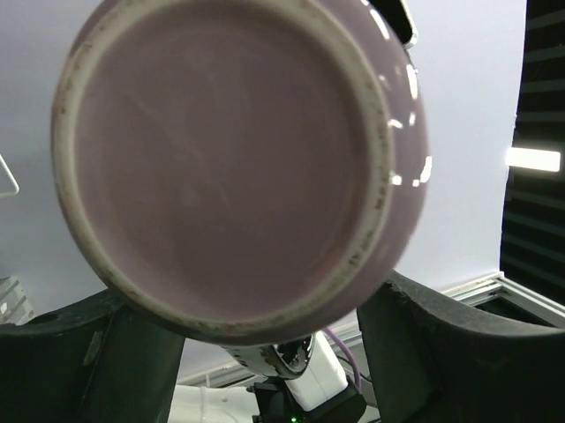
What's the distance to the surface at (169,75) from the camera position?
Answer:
6.9 cm
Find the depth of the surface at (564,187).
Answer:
193.8 cm
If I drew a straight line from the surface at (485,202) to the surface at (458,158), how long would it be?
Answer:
13.2 cm
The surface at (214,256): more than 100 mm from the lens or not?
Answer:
nope
